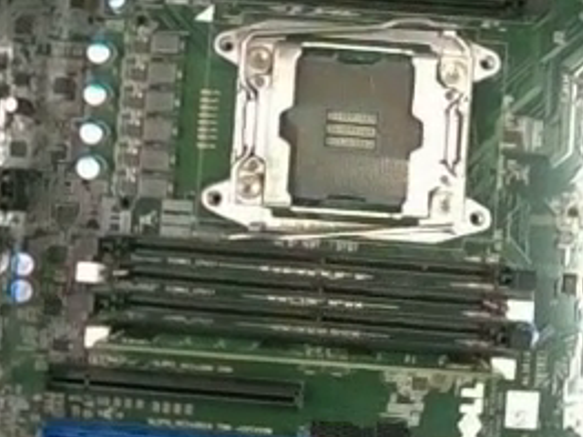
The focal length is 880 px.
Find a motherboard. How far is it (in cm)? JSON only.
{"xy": [260, 151], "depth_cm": 31.2}
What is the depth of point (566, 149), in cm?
31.7
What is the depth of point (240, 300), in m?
0.31
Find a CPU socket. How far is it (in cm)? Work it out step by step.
Position in the image: (353, 114)
Opposite edges: (235, 123), (469, 135)
Apparent span = √((469 − 235)² + (135 − 123)²) = 234 px
Physical span ≈ 8.5 cm
Depth = focal length × physical span / apparent span = 880 × 8.5 / 234 = 32.0 cm
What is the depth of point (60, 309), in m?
0.32
